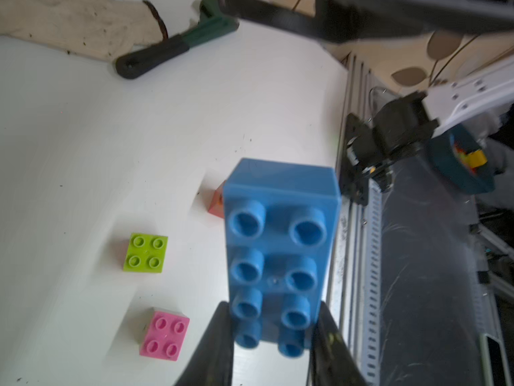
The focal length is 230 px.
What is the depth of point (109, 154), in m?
0.250
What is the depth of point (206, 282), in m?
0.261
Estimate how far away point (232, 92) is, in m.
0.362
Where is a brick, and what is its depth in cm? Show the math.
Pixel: (280, 250)
Opposite edges: (226, 253), (328, 264)
Size in the image = √((328 − 226)² + (264 − 253)²) = 103 px
Physical size ≈ 3.2 cm
Distance from the camera = focal length × physical size / size in the image = 230 × 3.2 / 103 = 7.1 cm
